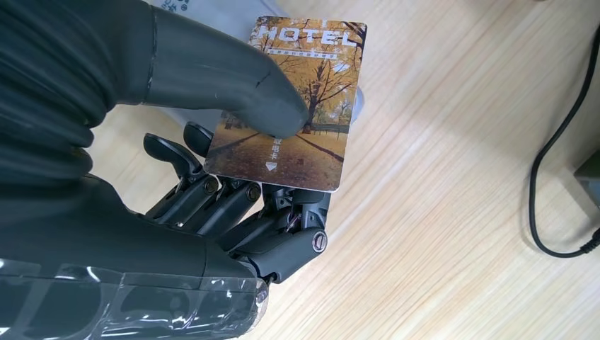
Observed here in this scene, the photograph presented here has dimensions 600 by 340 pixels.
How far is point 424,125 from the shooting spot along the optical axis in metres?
0.230

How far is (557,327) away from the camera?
29.7 centimetres

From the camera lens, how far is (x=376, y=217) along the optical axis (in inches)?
9.61

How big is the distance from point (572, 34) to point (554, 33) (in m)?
0.014

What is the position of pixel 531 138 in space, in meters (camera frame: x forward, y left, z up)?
(0.242, -0.187, 0.028)

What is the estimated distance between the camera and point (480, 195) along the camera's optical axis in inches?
9.86

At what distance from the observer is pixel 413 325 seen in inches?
10.78

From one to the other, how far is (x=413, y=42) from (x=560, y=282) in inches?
10.46

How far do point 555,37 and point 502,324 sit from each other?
252mm

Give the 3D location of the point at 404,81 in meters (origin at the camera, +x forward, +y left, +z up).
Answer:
(0.221, -0.076, 0.067)

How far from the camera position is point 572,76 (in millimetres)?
233

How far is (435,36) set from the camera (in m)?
0.214

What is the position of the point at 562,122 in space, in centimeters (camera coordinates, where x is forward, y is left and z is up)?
(24.2, -21.1, 4.1)

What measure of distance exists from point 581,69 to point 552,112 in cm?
3.7

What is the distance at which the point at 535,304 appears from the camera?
287mm

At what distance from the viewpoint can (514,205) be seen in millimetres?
257

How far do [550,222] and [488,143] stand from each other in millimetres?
101

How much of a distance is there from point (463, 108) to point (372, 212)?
105 mm
